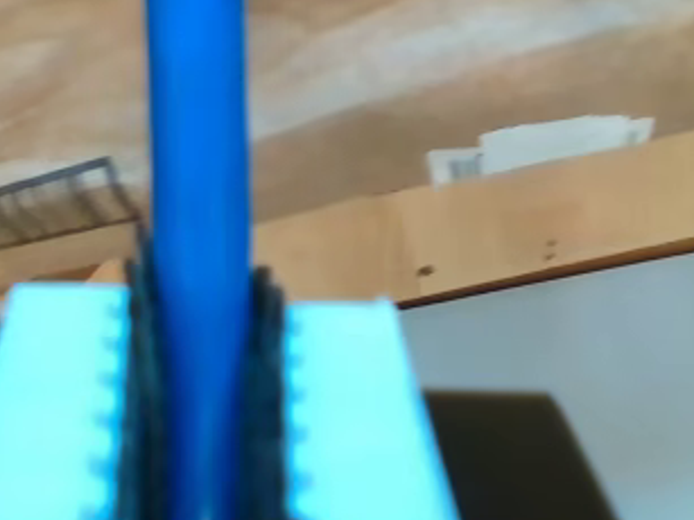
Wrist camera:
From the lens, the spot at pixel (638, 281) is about 208.3 centimetres away.
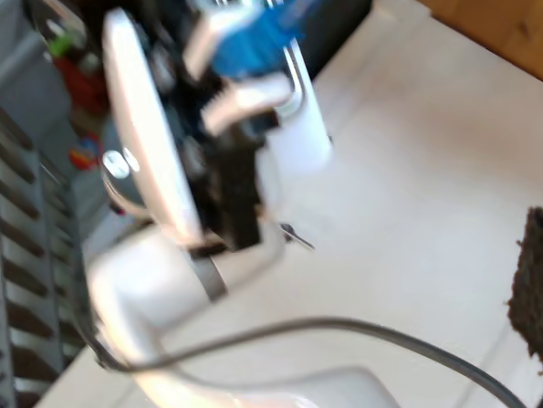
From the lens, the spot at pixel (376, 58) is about 195.5 centimetres away.
